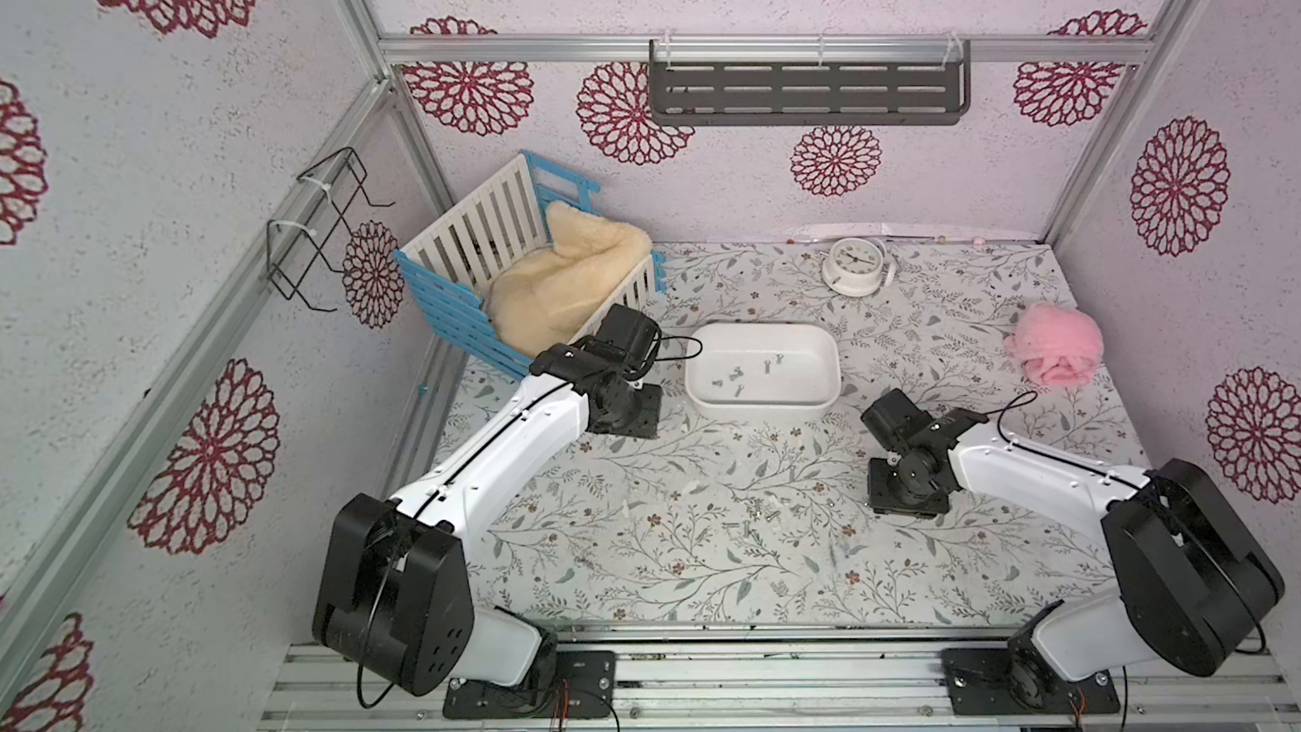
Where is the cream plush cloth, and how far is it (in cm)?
(590, 253), 111.7 cm
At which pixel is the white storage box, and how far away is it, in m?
(739, 364), 1.053 m
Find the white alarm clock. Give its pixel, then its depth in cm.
(855, 266), 115.1 cm
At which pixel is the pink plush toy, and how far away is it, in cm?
(1057, 347), 96.8 cm
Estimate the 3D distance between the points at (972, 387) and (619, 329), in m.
0.645
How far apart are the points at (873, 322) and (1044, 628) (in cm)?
57.3
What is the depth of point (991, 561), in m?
0.852
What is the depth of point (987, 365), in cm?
105.6
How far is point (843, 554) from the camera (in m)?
0.858
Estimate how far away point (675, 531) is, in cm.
88.0
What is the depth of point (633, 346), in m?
0.687
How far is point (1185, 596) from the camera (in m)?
0.435
